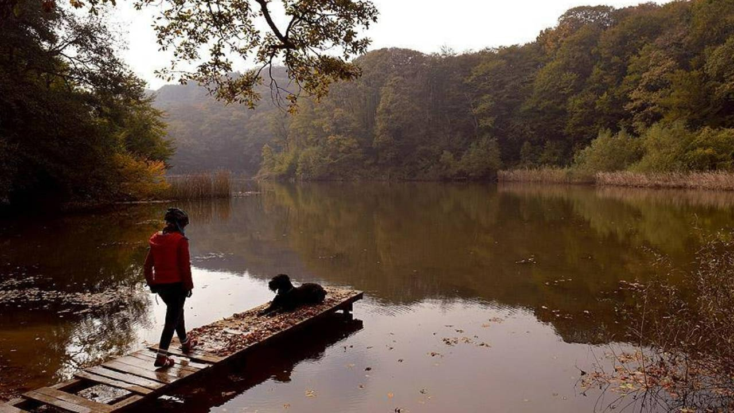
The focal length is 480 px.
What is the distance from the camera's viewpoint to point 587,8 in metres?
58.5

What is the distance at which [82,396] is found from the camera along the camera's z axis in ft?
15.4

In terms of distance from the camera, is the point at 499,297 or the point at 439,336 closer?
the point at 439,336

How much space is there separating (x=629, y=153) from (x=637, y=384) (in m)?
40.5

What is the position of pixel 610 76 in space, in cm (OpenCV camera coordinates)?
(2583, -1384, 5056)

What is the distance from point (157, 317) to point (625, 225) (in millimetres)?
15591

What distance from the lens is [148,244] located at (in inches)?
569

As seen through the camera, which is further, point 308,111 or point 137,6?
point 308,111

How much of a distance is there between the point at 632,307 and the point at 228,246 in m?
11.1

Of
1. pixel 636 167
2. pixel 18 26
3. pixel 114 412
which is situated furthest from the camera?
pixel 636 167

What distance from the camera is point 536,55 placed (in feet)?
204

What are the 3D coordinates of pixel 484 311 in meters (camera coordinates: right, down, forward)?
(1.96, 1.75, 7.98)

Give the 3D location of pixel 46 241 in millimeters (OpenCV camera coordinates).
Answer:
(-9647, 1060, 14328)

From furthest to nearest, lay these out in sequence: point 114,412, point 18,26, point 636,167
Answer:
point 636,167 → point 18,26 → point 114,412

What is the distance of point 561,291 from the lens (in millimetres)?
9102

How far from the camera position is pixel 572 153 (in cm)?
5300

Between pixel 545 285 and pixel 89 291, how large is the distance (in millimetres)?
8814

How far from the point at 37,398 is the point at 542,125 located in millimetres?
58135

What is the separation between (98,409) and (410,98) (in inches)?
2425

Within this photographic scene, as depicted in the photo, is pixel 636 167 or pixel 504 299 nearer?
pixel 504 299

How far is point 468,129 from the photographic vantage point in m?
63.2

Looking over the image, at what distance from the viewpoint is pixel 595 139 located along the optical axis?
47.2 m

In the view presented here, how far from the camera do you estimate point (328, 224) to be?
63.0 feet
